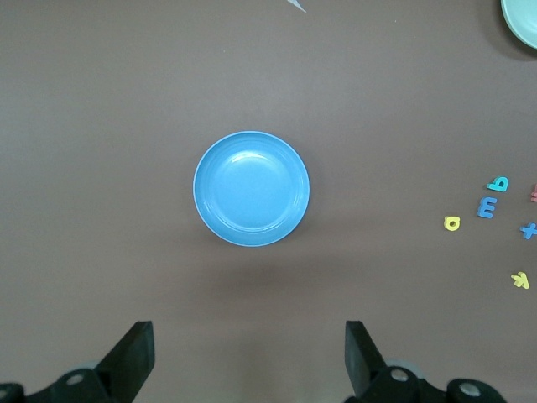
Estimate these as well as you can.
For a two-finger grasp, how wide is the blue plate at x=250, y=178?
The real-world width of the blue plate at x=250, y=178 is close to 196 mm.
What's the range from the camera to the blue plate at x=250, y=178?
In camera coordinates, the blue plate at x=250, y=178 has a depth of 567 mm.
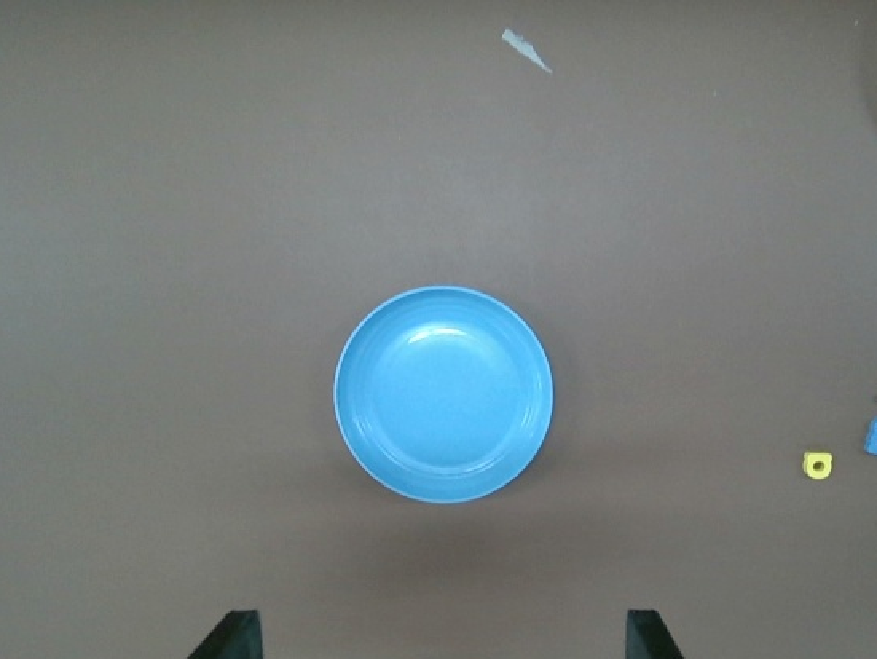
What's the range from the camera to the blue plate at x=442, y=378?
In camera coordinates, the blue plate at x=442, y=378 has a depth of 575 mm.
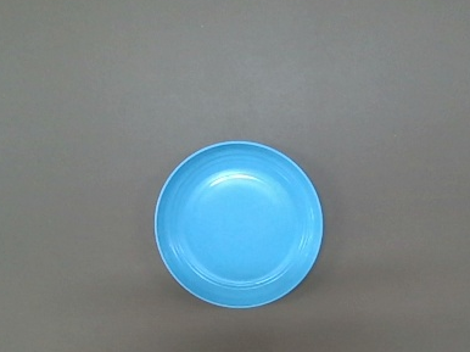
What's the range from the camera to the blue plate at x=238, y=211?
In camera coordinates, the blue plate at x=238, y=211 has a depth of 570 mm.
